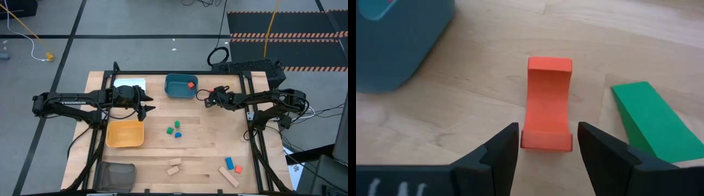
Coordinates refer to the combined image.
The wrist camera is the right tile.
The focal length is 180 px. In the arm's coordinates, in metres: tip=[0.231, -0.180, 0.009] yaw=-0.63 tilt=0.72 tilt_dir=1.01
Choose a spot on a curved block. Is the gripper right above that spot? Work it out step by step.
Curved block: at (547, 103)
Spot straight below the gripper: (547, 129)
Offset right in the picture ≈ 0.001 m
Offset up in the picture ≈ 0.019 m
Picture right, in the arm's axes = (cos(yaw), sin(yaw)) = (cos(-0.63), sin(-0.63)) = (0.808, -0.589)
Picture up, in the arm's axes = (-sin(yaw), cos(yaw)) = (0.589, 0.808)
Move = offset right × picture right + offset up × picture up = 0.001 × (0.808, -0.589) + 0.019 × (0.589, 0.808) = (0.012, 0.015) m
Target = tip + move = (0.231, -0.180) + (0.012, 0.015) = (0.243, -0.165) m
Length of the move = √(0.012² + 0.015²) = 0.019 m
Lined up (within 0.02 m)? 0.019 < 0.02, so yes
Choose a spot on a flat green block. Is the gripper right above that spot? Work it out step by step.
Flat green block: at (653, 118)
Spot straight below the gripper: (547, 129)
Offset right in the picture ≈ 0.070 m
Offset up in the picture ≈ 0.008 m
Picture right, in the arm's axes = (cos(yaw), sin(yaw)) = (cos(-0.63), sin(-0.63)) = (0.808, -0.589)
Picture up, in the arm's axes = (-sin(yaw), cos(yaw)) = (0.589, 0.808)
Move = offset right × picture right + offset up × picture up = 0.070 × (0.808, -0.589) + 0.008 × (0.589, 0.808) = (0.061, -0.035) m
Target = tip + move = (0.231, -0.180) + (0.061, -0.035) = (0.292, -0.215) m
Length of the move = √(0.061² + (-0.035)²) = 0.070 m
Lined up (within 0.02 m)? 0.070 ≥ 0.02, so no
